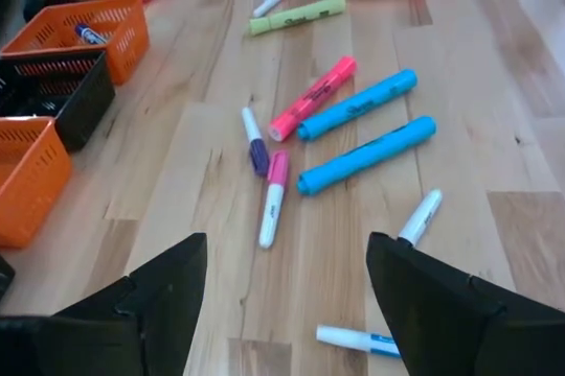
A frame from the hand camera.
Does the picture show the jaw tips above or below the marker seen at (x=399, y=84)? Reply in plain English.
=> The jaw tips appear below the marker seen at (x=399, y=84) in the picture.
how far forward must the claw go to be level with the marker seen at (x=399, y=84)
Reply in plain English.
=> About 22.1 cm along the axis.
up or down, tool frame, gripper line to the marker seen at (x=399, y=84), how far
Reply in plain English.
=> Target offset 4.3 cm up.
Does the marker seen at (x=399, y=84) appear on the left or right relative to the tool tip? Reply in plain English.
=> Should be right.
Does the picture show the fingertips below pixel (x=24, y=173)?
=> Yes.
